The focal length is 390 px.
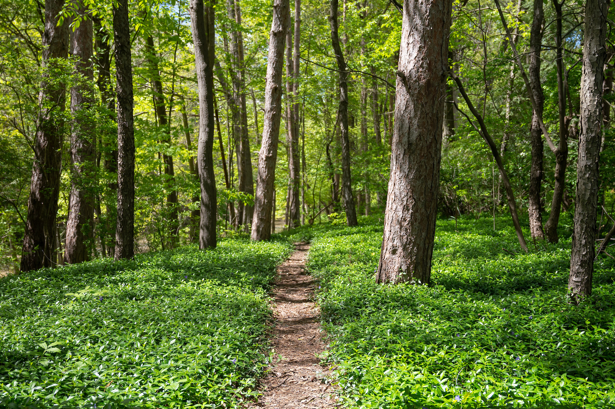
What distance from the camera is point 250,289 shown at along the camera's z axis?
23.5 ft

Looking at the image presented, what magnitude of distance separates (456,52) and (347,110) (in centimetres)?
546

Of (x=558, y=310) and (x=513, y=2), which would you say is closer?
(x=558, y=310)

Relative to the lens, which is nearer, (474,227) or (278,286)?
(278,286)

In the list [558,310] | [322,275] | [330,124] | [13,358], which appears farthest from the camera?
[330,124]

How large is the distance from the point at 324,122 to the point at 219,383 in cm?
2577

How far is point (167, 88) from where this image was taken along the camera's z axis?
1822 cm

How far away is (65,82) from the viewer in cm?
1001

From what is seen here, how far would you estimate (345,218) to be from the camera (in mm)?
18442

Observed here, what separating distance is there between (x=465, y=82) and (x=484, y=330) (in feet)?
49.8

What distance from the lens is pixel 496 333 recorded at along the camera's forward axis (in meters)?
4.14

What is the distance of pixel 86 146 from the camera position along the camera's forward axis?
1122cm

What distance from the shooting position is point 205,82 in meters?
11.9

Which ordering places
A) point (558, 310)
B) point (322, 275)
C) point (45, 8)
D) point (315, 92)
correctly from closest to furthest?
point (558, 310) → point (322, 275) → point (45, 8) → point (315, 92)

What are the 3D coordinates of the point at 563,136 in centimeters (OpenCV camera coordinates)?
(534, -141, 806)

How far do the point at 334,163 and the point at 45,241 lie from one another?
18558 millimetres

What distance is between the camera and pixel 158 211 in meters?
15.6

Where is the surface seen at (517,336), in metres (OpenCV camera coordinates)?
(2.27, 1.44, 4.09)

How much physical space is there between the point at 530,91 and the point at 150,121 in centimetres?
1738

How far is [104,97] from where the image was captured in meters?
13.1

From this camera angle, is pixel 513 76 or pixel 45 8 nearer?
pixel 45 8

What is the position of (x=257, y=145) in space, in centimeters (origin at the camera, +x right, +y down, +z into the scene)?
(-283, -328, 2220)

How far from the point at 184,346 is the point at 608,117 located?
16.6m
